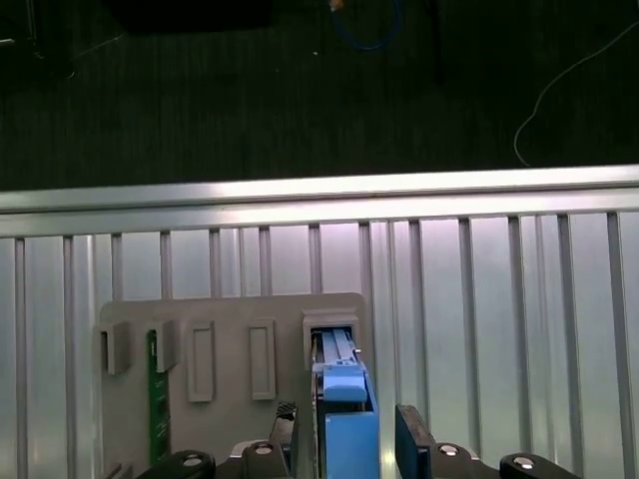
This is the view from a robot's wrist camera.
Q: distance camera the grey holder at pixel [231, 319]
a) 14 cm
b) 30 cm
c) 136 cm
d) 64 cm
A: b
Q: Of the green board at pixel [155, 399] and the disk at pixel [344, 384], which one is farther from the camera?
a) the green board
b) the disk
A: a
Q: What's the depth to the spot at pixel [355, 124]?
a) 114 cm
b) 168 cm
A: a
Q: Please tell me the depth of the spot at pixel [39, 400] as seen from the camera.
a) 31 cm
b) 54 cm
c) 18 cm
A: a
